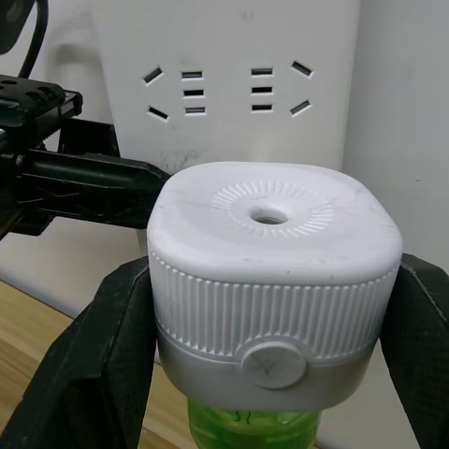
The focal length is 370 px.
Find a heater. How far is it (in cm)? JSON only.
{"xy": [273, 272], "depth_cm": 6.6}
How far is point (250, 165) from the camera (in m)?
0.110
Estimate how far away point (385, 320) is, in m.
0.087
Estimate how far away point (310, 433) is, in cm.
10.0
